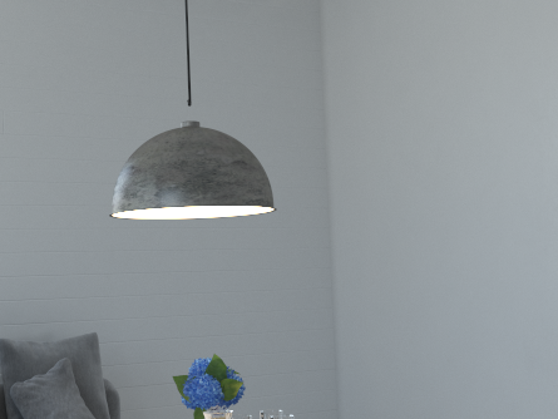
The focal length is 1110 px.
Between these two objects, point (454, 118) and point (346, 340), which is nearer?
point (454, 118)

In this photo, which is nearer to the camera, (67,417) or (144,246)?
(67,417)

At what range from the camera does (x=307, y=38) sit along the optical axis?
830cm

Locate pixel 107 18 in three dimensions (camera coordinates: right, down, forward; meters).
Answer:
(-1.14, -1.27, 7.39)

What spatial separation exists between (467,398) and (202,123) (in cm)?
258

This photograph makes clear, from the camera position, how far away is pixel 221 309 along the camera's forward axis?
25.2ft

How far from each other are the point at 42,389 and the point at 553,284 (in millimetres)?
2979

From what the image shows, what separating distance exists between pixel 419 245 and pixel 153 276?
1.78 metres

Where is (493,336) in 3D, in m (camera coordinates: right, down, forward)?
(1.31, 0.78, 6.84)

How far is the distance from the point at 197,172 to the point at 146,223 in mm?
3741

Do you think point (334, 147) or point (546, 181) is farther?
point (334, 147)

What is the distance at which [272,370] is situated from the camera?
787 centimetres

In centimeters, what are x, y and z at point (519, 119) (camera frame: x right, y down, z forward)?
(144, -54, 667)

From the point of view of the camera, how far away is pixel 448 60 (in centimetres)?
719

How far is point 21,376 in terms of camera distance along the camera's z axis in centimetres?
633

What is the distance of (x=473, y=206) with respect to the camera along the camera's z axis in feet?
22.9

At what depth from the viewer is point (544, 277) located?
21.3 ft

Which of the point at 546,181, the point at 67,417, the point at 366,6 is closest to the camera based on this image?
the point at 67,417

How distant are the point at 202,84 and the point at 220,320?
5.39 ft

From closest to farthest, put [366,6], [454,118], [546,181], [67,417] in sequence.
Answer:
1. [67,417]
2. [546,181]
3. [454,118]
4. [366,6]

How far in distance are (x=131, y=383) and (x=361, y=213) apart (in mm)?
2023

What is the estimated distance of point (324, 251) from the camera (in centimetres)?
821

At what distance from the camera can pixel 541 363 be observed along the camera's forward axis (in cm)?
652
